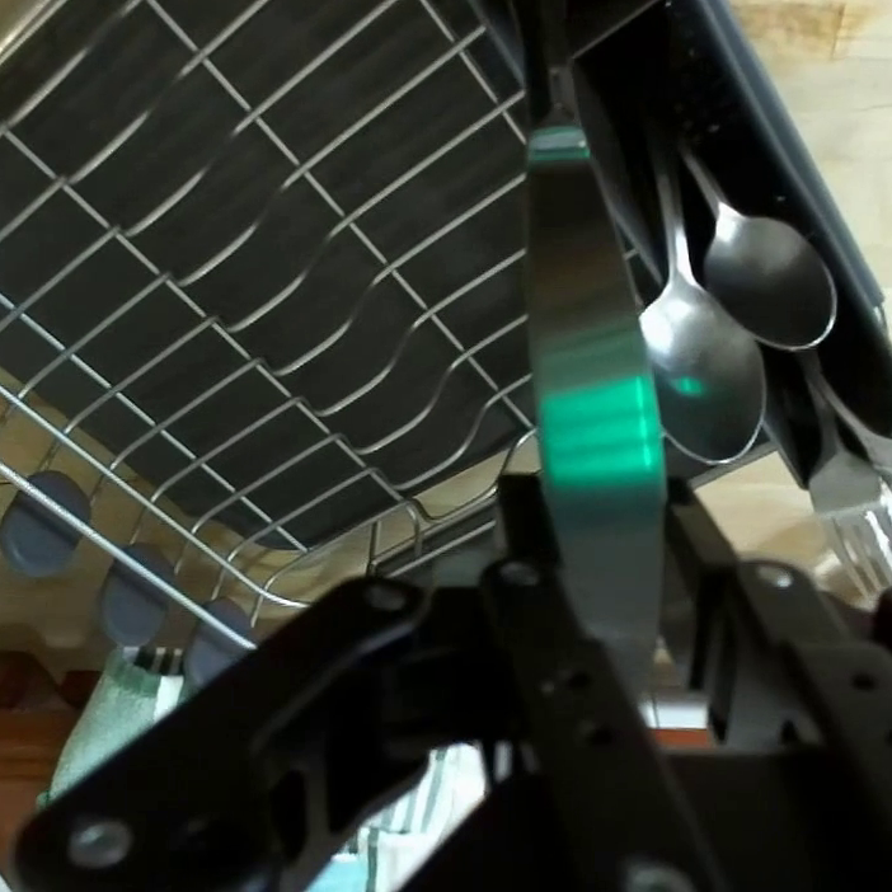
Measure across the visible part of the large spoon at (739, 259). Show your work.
True span ≈ 3.0 cm
Endpoints: (710, 291), (777, 220)
Span in the image = √((777 - 710)² + (291 - 220)²) = 98 px
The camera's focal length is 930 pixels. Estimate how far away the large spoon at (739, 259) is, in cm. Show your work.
Distance = focal length · true span / span in the image = 930 · 3.0 / 98 = 28.5 cm
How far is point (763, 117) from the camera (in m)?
0.286
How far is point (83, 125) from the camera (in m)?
0.400
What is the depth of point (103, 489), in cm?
50.5
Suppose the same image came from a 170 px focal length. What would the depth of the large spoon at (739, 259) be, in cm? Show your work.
Distance = focal length · true span / span in the image = 170 · 3.0 / 98 = 5.2 cm
